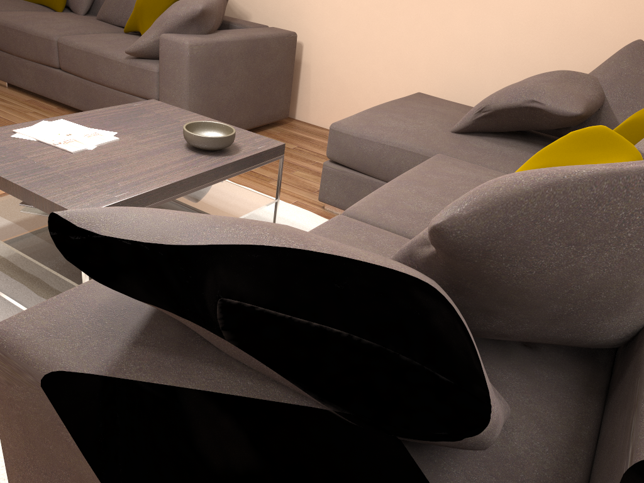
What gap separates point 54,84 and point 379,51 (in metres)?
2.51

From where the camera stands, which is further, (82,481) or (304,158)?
(304,158)

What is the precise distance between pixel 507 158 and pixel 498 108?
0.26 meters

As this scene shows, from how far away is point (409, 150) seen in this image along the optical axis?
9.49 feet

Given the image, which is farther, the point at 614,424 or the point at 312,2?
the point at 312,2

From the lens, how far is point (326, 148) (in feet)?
14.3

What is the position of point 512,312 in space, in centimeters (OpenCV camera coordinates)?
(38, 14, 111)

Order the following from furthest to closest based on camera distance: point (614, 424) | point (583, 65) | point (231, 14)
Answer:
point (231, 14) > point (583, 65) > point (614, 424)

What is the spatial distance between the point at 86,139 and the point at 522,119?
2096mm

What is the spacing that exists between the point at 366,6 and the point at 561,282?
3765 mm

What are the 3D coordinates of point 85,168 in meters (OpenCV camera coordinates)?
(-0.86, -0.27, 2.04)

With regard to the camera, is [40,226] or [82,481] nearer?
[82,481]

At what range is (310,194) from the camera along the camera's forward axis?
352 cm

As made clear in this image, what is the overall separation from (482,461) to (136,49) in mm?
3455

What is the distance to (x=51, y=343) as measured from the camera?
0.91 meters

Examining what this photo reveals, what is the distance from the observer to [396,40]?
13.9 ft

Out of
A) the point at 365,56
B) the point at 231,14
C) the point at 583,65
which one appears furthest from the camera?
the point at 231,14

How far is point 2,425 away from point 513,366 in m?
1.08

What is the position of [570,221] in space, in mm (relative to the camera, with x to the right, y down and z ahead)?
(414, -33, 930)

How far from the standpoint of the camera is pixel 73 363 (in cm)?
88

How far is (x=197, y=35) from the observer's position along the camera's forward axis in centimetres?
367

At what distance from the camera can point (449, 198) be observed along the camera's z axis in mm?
2199

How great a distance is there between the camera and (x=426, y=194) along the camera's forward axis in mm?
2218
